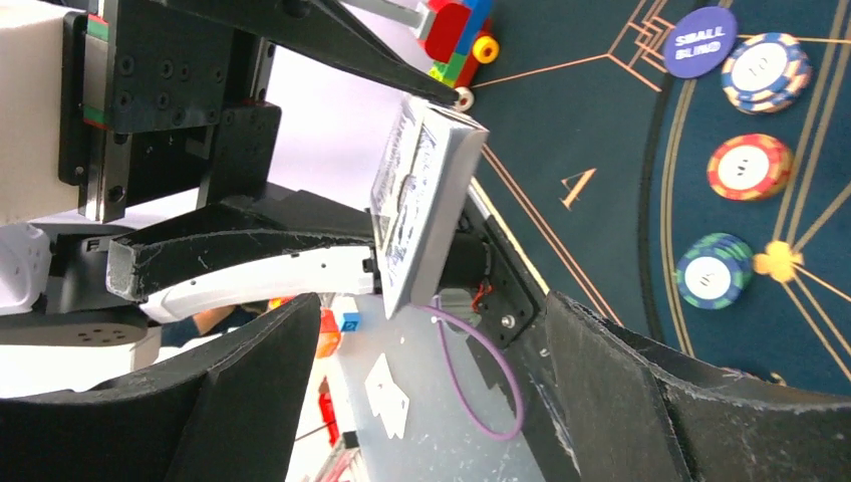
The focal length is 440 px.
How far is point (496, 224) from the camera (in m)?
0.493
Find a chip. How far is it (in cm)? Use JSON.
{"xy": [752, 160], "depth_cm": 26.2}
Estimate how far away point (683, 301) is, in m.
0.305
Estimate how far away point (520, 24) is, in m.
0.476
